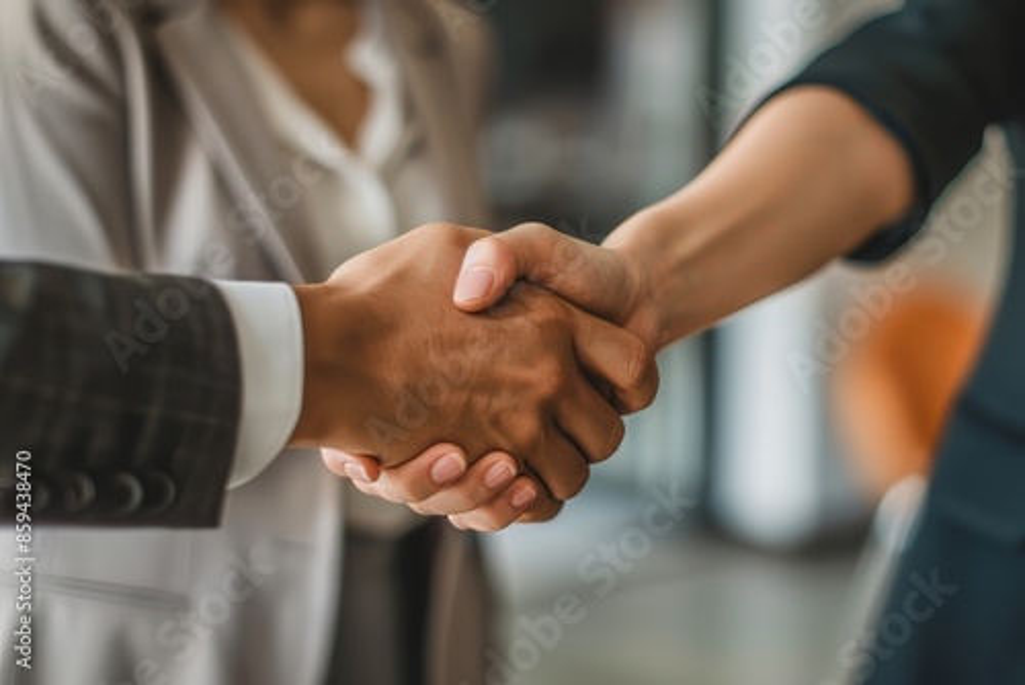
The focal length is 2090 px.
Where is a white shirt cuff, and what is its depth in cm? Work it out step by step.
Position in the image: (265, 372)
Endpoints: (255, 476), (267, 284)
Apparent span = √((267 − 255)² + (476 − 284)²) = 192 px
Real span ≈ 8.0 cm
Depth = focal length × real span / apparent span = 2090 × 8.0 / 192 = 87.1 cm
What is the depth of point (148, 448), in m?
0.819
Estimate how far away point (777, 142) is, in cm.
111.7
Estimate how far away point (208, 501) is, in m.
0.846
